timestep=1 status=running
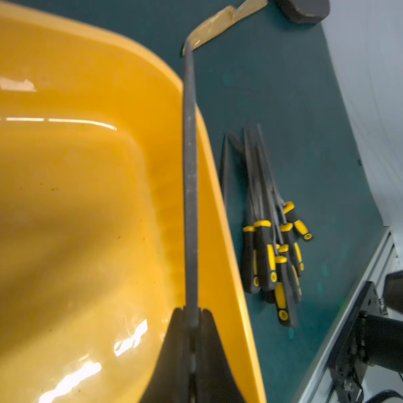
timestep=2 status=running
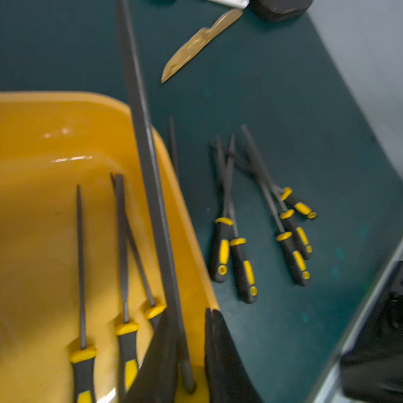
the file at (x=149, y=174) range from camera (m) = 0.064
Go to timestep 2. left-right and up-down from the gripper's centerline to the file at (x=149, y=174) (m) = left 0.013, up 0.064
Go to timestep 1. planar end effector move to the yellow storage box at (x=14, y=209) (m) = left 0.099, up 0.026
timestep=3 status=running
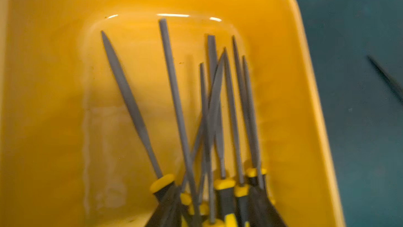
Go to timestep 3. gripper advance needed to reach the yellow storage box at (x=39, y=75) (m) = 0.032
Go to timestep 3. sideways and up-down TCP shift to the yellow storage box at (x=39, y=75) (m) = left 0.096, up 0.051
